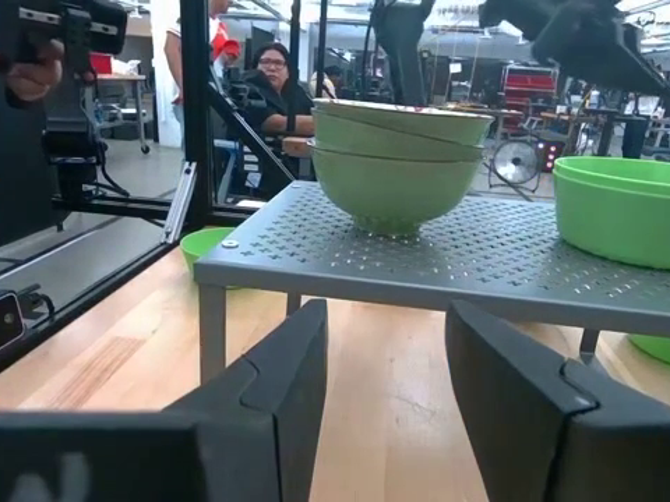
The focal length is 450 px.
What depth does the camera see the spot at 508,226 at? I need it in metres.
Looks like 0.352 m.
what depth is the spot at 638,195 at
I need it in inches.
It's 10.5 in away.
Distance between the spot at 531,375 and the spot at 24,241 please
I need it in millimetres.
About 2694 mm.
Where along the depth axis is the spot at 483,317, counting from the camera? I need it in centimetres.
That's 9.2 cm.
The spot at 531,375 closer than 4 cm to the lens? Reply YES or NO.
NO
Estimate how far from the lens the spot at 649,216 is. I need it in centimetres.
26.8 cm, roughly.
